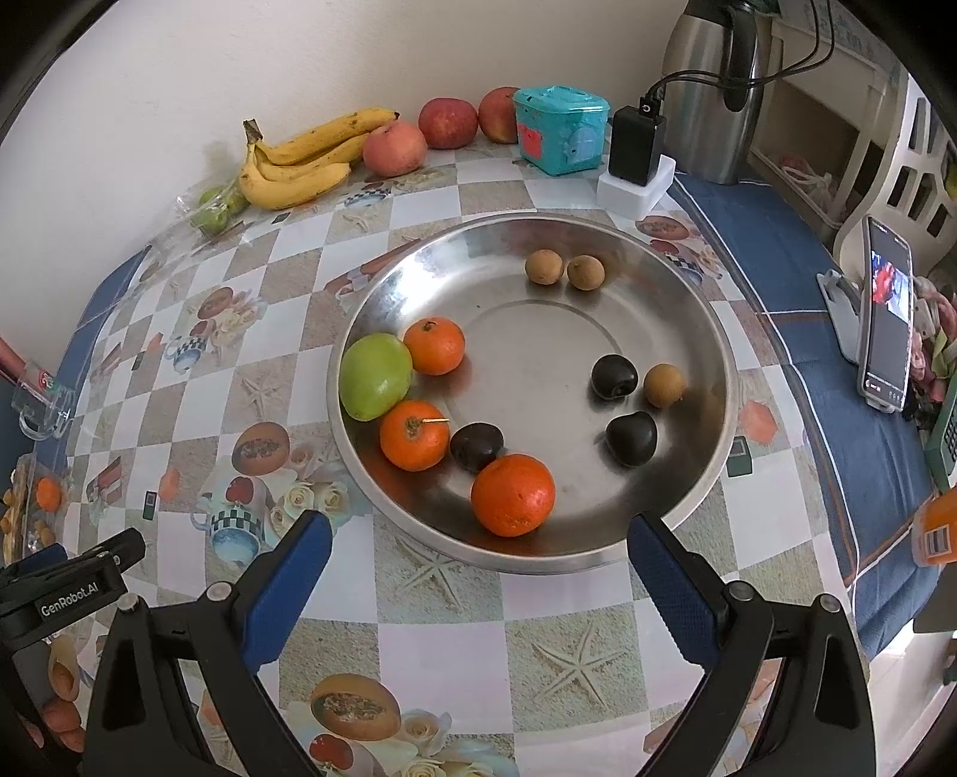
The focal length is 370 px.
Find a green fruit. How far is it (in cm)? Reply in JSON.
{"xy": [375, 377], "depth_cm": 17.8}
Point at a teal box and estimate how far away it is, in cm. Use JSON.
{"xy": [559, 129], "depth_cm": 26.3}
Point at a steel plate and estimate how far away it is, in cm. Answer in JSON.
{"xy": [688, 311], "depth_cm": 19.8}
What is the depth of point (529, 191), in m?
0.303
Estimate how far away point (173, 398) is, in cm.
25.3
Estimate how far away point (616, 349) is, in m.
0.219
